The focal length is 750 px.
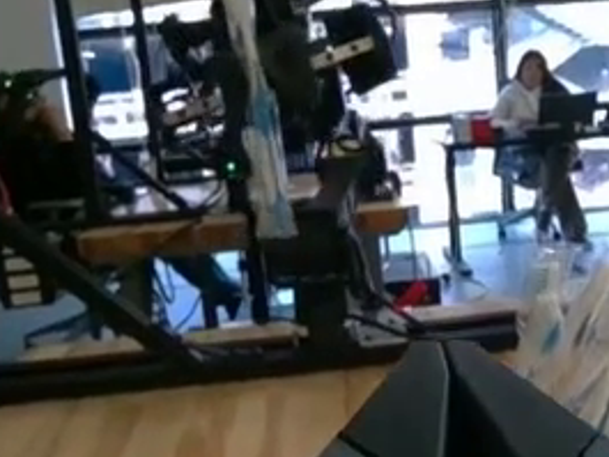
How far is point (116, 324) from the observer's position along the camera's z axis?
0.738 meters

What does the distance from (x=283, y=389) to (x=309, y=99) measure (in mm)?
296

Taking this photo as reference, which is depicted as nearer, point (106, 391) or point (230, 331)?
point (106, 391)

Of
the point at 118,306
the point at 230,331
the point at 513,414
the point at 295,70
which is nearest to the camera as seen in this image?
the point at 513,414

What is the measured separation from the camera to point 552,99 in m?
3.687

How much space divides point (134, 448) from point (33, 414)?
0.490 ft

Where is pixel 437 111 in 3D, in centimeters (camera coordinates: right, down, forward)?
(78.8, -68.4, 433.3)

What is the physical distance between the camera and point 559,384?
34.9cm

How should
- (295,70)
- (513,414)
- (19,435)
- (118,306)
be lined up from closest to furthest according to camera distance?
(513,414) → (295,70) → (19,435) → (118,306)

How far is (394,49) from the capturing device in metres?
0.559

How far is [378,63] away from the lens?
0.559 metres

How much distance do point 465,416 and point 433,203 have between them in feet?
13.730

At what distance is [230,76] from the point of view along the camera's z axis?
531mm

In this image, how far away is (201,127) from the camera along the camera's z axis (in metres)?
0.568

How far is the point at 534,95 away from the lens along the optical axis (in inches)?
146.17

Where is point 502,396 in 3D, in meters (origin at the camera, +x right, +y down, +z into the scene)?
(0.023, 0.019, 0.083)

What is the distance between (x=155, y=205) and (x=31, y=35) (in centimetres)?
194.6

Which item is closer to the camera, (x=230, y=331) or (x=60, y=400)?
(x=60, y=400)

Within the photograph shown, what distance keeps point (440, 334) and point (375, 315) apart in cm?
7.4

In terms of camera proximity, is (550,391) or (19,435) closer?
(550,391)

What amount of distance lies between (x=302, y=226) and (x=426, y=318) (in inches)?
7.35

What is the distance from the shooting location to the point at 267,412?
2.145 feet

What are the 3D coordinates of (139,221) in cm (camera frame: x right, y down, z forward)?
(-38.8, -1.5, 183.8)
